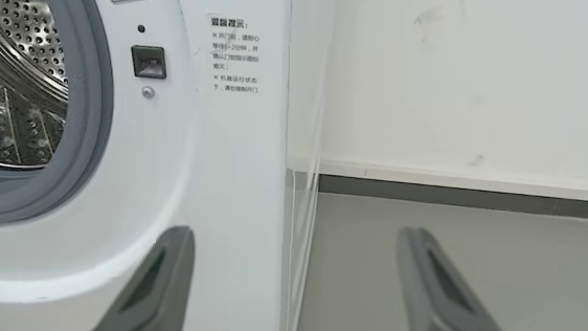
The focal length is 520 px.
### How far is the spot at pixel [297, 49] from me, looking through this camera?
36.5 centimeters, roughly.

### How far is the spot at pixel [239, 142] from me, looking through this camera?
36.3 centimeters, roughly.

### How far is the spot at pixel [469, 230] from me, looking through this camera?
98.4 centimeters, roughly.

